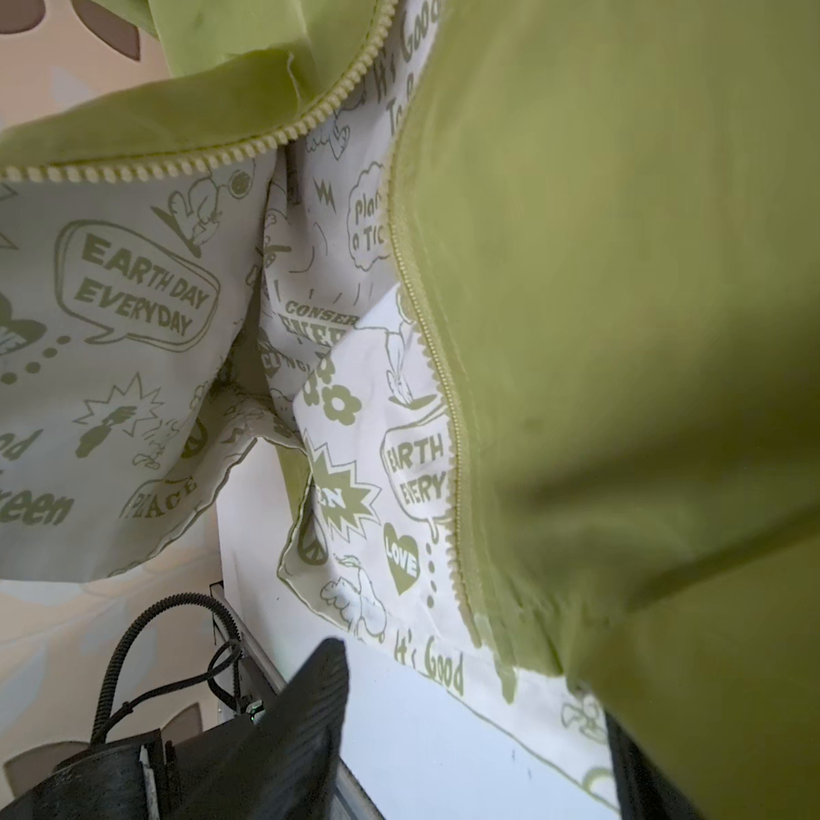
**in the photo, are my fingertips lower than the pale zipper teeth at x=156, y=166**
yes

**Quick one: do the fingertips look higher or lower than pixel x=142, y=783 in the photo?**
higher

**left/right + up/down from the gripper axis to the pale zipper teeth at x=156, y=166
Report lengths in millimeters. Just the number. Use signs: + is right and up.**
(-92, +84)

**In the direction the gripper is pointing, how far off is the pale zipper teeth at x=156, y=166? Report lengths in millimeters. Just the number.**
88

